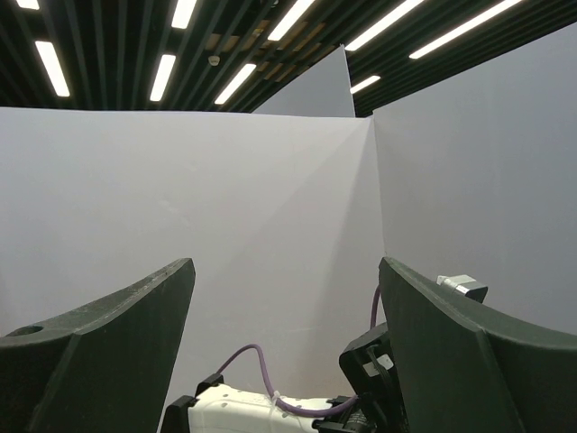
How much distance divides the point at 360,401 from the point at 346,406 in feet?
0.121

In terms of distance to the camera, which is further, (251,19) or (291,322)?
(251,19)

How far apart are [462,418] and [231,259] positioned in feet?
2.917

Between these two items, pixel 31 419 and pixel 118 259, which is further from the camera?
pixel 118 259

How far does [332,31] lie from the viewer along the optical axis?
2.897 metres

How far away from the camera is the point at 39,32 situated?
2.519m

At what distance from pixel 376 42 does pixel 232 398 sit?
3.454 metres

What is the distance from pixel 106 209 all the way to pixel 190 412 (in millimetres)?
564

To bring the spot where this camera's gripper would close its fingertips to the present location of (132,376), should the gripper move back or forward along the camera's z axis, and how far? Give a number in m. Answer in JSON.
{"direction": "back", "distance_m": 0.057}

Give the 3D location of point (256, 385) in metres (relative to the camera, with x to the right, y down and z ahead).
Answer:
(-0.088, 0.450, 0.960)

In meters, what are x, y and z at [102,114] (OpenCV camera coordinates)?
(-0.446, -0.254, 0.839)

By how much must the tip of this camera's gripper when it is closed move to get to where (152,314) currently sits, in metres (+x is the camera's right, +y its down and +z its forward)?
(-0.039, 0.009, -0.045)

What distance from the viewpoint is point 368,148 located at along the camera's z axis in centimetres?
113.5

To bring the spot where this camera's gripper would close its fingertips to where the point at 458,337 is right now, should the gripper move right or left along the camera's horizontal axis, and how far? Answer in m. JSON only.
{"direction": "right", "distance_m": 0.040}

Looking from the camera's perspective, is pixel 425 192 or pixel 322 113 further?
pixel 322 113

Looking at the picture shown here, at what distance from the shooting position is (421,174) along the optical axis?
99.9cm

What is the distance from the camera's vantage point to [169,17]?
8.094ft

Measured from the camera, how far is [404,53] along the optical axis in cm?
343.5

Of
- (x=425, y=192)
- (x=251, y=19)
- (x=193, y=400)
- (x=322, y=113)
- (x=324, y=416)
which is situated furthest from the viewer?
(x=251, y=19)

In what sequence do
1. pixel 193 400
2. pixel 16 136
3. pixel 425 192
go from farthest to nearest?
pixel 425 192
pixel 16 136
pixel 193 400

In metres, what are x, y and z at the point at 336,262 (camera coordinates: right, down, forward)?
(0.145, 0.126, 1.073)

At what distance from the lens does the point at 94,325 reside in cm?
7.8

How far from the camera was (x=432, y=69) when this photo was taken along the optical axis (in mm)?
3758

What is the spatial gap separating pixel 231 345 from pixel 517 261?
0.721 metres

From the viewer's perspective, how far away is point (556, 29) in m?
2.874

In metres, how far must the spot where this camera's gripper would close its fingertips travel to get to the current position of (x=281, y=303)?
0.877

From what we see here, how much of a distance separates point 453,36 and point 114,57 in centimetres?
294.4
